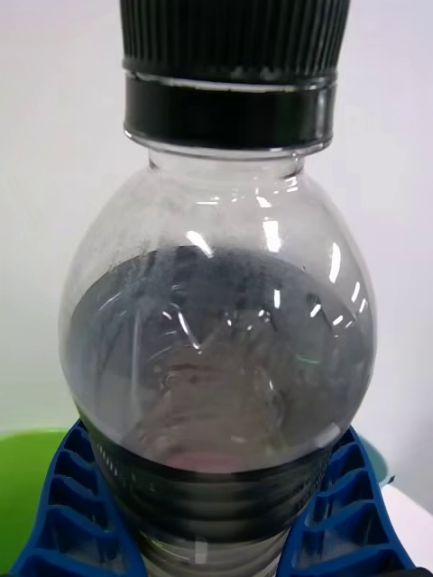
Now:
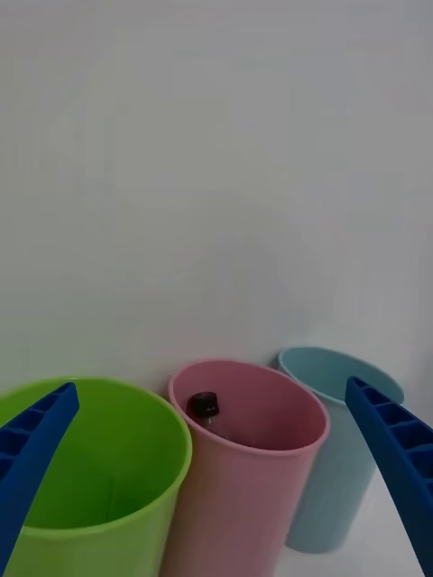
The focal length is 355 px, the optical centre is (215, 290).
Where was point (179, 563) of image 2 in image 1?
out of view
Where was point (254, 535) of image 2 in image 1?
out of view
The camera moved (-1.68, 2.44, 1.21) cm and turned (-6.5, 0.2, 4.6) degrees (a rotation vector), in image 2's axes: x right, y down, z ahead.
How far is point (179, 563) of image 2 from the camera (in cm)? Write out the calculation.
Same point in image 1: out of view, so can't triangulate
Depth: about 34.0 cm
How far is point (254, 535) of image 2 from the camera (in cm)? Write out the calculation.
Same point in image 1: out of view, so can't triangulate
Depth: about 32.2 cm
